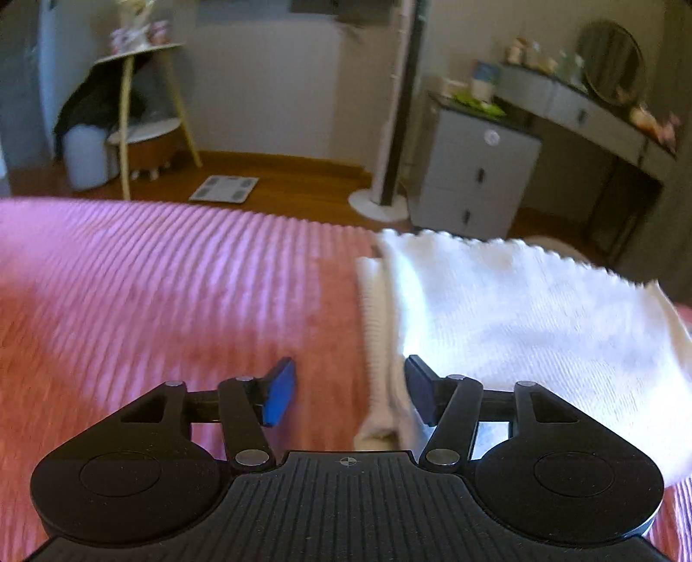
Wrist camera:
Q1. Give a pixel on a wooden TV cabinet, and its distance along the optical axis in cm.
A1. Wooden TV cabinet not found

Q2. What's the depth to the spot at x=182, y=313? Measure in cm. Just the number.
A2. 22.2

Q3. Which of the bathroom scale and the spot at x=436, y=146 is at the front, depth-wise?
A3. spot at x=436, y=146

Q4. What distance is the spot at x=130, y=232 from the camera at? Measure in cm. Just the number.
A4. 28.4

Q5. From the viewpoint of this shot, is the grey drawer cabinet under 250 centimeters away? Return a boolean.
A5. True

Q6. Please give distance of the spot at x=416, y=161 from the pink ribbed bedspread @ x=173, y=281. Measure in cm. Just the number.
A6. 114.4

